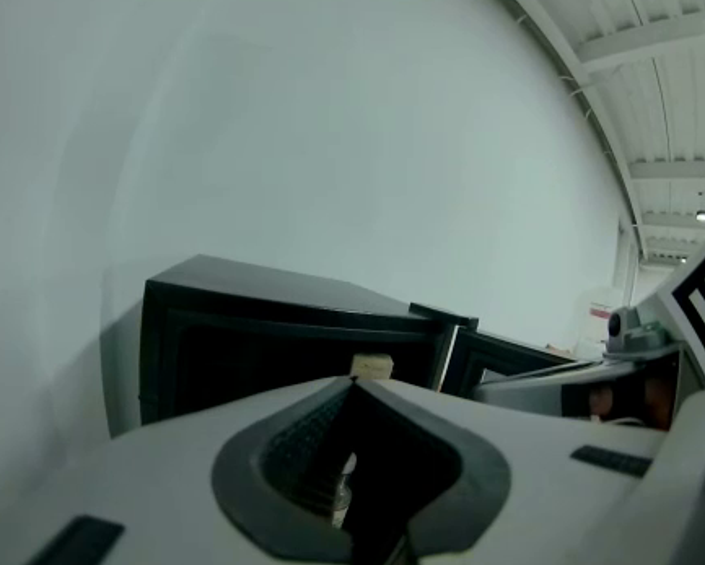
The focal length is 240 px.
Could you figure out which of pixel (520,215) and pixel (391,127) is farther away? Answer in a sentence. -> Of pixel (520,215) and pixel (391,127), the one with the larger depth is pixel (520,215).
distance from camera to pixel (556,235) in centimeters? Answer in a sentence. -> The photo places pixel (556,235) at a depth of 117.1 cm.
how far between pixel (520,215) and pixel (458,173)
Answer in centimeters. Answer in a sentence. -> The distance from pixel (520,215) to pixel (458,173) is 45.3 cm.
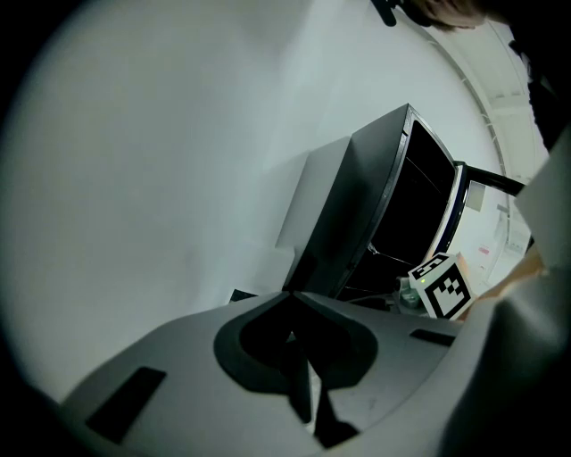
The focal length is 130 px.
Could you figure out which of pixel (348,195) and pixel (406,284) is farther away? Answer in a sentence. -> Of pixel (348,195) and pixel (406,284), the one with the larger depth is pixel (348,195).
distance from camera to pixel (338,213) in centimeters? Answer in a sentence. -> The photo places pixel (338,213) at a depth of 50.0 cm.
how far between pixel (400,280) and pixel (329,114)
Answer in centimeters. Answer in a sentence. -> The distance from pixel (400,280) to pixel (329,114) is 72.1 cm.
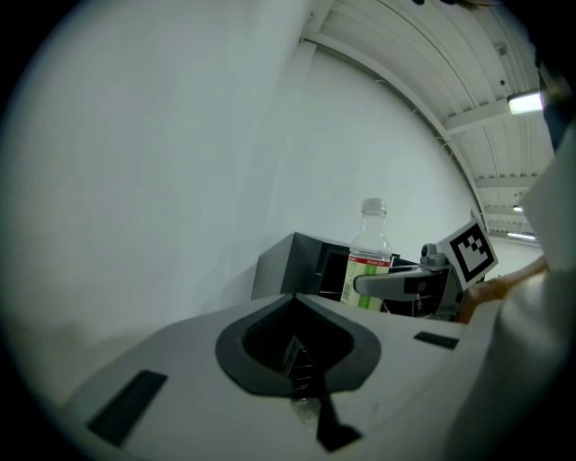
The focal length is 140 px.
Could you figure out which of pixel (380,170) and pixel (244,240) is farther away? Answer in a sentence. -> Of pixel (380,170) and pixel (244,240), the one with the larger depth is pixel (380,170).
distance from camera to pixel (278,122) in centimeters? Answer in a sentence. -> The photo places pixel (278,122) at a depth of 66.6 cm.
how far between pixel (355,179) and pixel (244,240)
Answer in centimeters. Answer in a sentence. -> The distance from pixel (355,179) to pixel (244,240) is 79.6 cm.
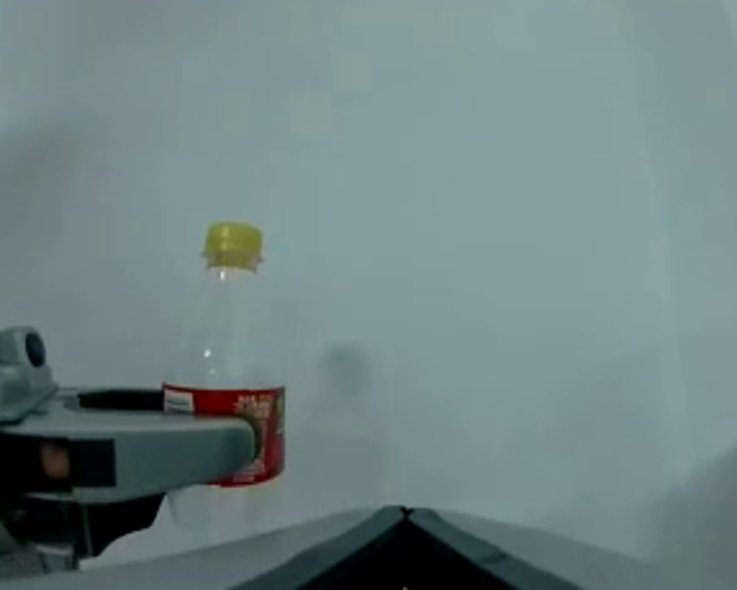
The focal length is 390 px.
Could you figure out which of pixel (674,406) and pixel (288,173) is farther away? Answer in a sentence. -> Of pixel (674,406) and pixel (288,173), the one with the larger depth is pixel (674,406).
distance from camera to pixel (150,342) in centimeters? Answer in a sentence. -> The photo places pixel (150,342) at a depth of 31.6 cm.
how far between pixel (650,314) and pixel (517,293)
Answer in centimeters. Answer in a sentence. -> The distance from pixel (650,314) to pixel (517,293) is 21.1 cm.
